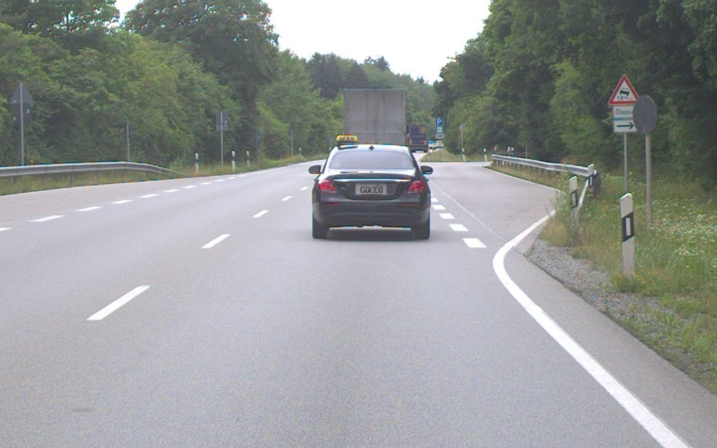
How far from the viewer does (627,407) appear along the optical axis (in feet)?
39.7

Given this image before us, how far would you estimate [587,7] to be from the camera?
73.3 metres

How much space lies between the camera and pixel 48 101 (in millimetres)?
68788

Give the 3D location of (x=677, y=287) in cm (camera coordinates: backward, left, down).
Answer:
(-2152, -325, 64)

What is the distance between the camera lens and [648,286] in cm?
2157

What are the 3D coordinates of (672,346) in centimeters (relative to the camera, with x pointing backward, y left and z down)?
(-1566, -233, 90)

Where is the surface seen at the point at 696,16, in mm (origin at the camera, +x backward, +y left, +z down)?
(-49303, -7939, -4846)

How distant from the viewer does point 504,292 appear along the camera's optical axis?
21164 mm

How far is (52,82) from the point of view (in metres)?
76.6

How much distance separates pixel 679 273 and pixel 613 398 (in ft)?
32.7

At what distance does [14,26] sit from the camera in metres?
76.0

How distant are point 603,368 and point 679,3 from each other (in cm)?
4023

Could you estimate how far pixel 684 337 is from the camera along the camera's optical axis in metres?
16.4

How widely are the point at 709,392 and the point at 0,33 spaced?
60.9 metres

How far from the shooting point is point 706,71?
57584 millimetres
